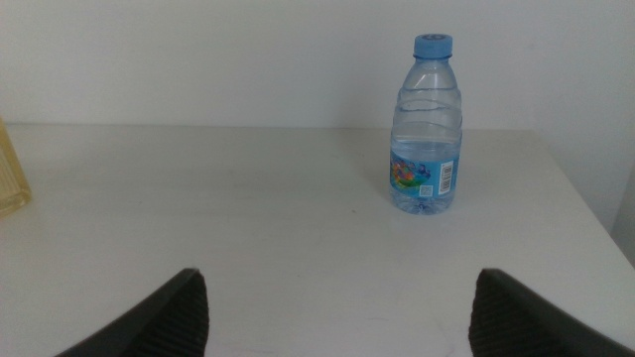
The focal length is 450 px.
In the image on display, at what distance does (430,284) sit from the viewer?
35.9 cm

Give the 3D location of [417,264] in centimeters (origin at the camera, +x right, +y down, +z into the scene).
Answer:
(8.5, 7.4, 38.2)

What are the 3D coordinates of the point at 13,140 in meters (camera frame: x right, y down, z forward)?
(-0.431, -0.053, 0.639)

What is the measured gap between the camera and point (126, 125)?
681 mm

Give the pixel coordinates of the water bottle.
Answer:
(427, 129)

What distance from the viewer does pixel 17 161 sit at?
481 mm

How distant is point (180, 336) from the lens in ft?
0.321

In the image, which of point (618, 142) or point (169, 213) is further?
point (618, 142)

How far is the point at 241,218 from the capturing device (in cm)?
45.3

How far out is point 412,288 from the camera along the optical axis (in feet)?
1.170

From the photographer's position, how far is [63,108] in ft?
2.276

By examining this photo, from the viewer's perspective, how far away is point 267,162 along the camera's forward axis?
562mm

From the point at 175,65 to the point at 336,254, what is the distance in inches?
15.62

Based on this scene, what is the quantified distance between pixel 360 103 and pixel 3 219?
1.462 ft

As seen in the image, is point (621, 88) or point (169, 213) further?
point (621, 88)

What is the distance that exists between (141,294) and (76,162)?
28.8 centimetres

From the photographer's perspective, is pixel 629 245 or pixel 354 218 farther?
pixel 629 245

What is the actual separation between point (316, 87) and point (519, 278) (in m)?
0.378
